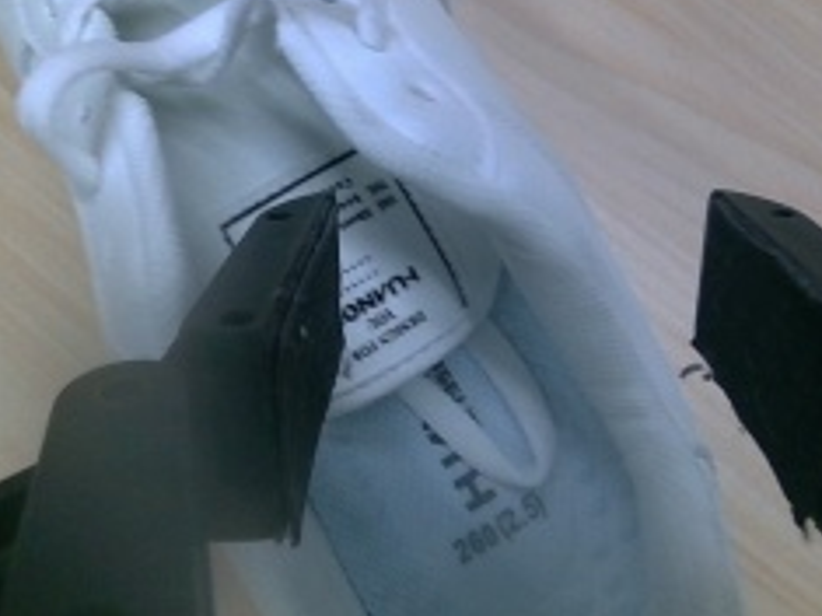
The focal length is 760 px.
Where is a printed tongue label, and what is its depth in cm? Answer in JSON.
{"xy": [421, 267], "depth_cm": 14.7}
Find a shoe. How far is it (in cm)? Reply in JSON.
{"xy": [250, 71], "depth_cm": 14.2}
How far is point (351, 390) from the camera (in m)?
0.14
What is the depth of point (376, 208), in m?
0.15
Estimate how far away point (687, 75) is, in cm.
22.7
